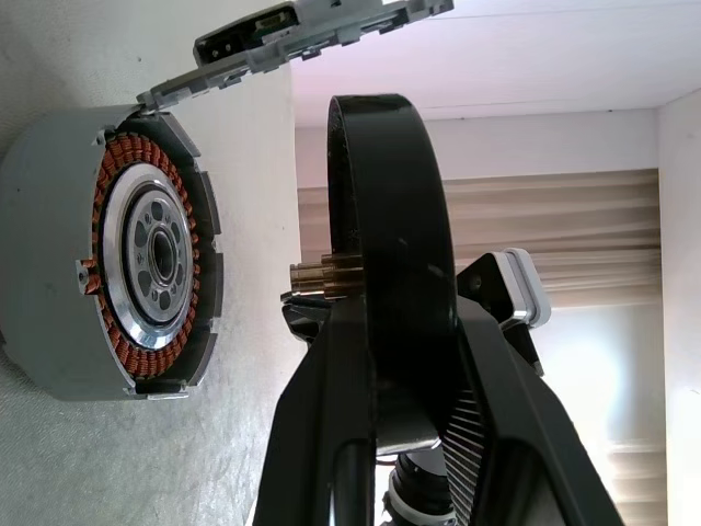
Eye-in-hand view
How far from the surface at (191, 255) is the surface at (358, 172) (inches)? ~5.0 in
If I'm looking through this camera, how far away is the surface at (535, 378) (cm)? It's about 6.7 cm away.
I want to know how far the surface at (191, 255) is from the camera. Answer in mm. The camera is 185 mm from the surface at (191, 255).
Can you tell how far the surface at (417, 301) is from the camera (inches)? 2.9 in.
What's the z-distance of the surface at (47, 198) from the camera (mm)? Looks like 111 mm.
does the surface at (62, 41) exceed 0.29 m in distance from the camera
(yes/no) No
